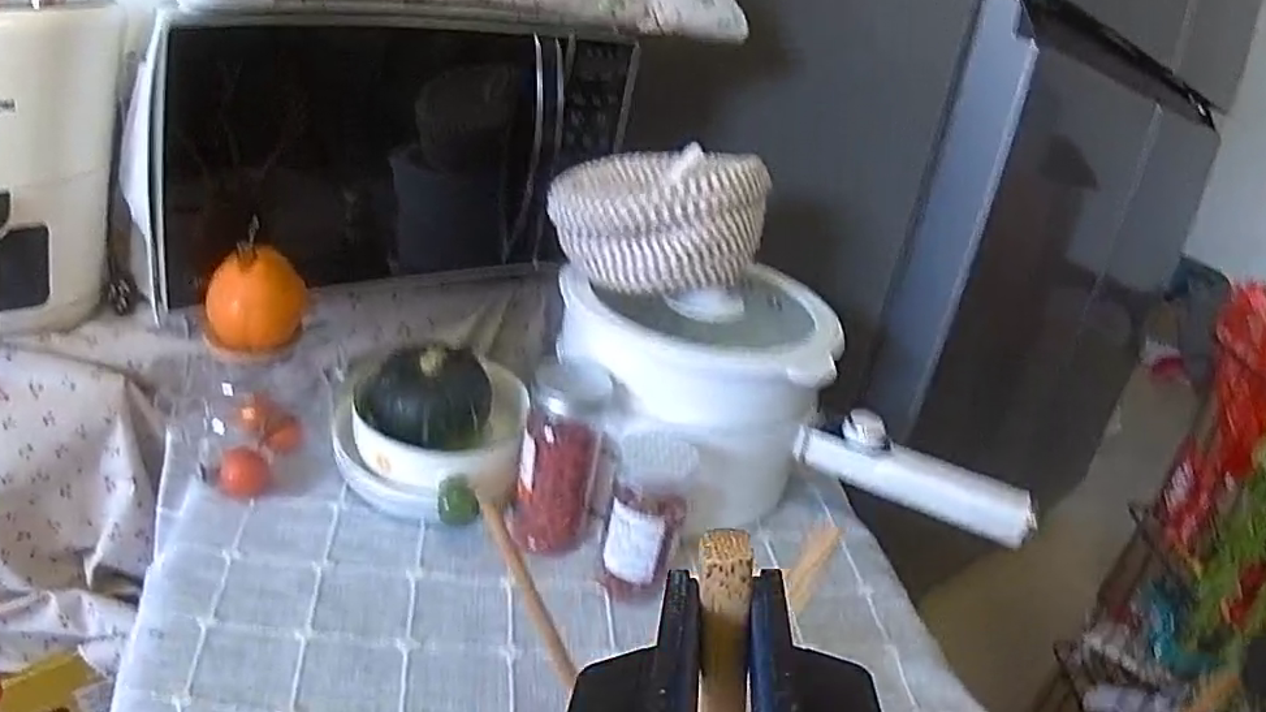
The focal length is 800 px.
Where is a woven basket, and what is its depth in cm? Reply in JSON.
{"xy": [639, 220], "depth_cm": 57.1}
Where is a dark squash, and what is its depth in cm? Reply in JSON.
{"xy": [430, 397], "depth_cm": 59.1}
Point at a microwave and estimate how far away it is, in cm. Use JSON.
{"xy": [364, 138], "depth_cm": 59.9}
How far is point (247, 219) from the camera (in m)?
0.559
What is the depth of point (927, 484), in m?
0.640
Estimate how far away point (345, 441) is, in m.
0.587
